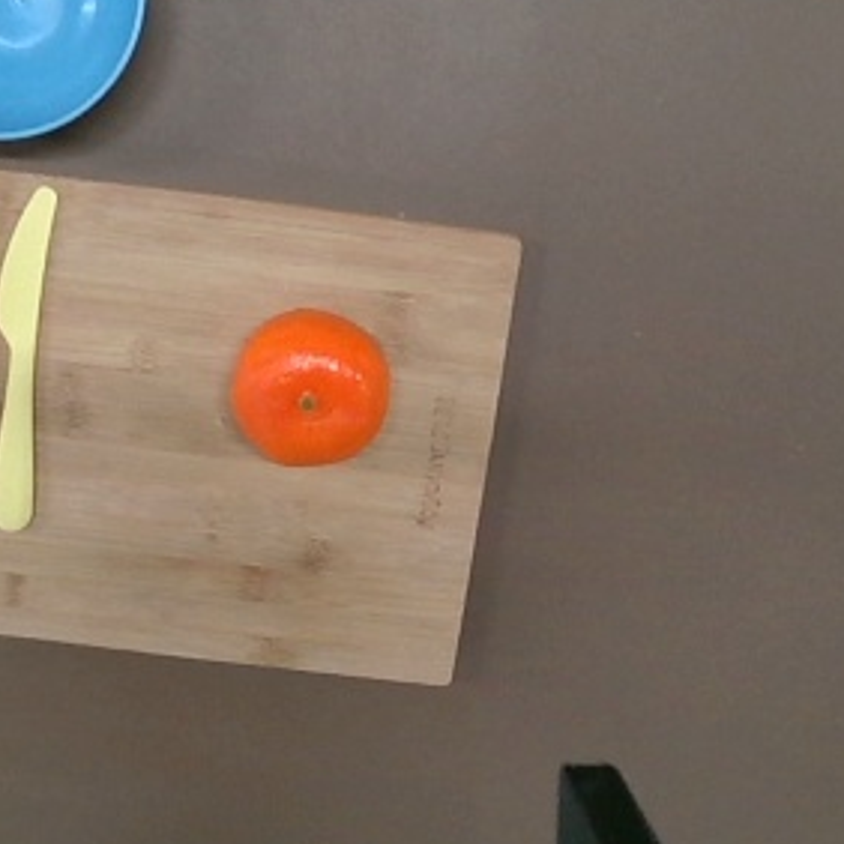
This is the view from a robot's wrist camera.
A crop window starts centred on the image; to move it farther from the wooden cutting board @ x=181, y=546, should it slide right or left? right
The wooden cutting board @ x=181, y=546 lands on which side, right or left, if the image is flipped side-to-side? right
